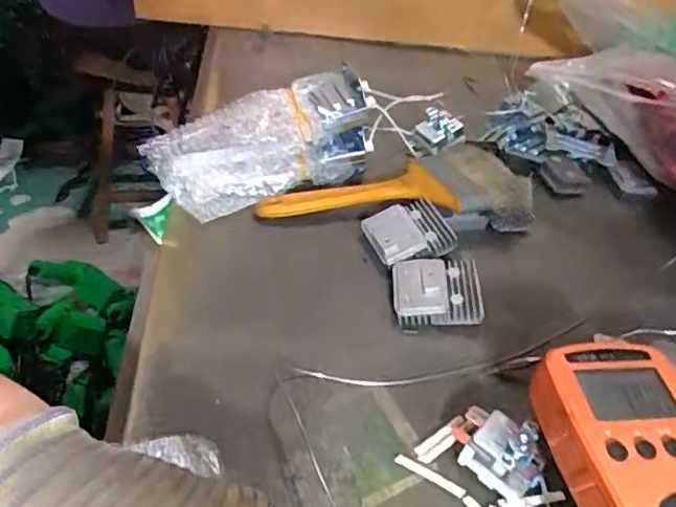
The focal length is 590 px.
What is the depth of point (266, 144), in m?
0.43
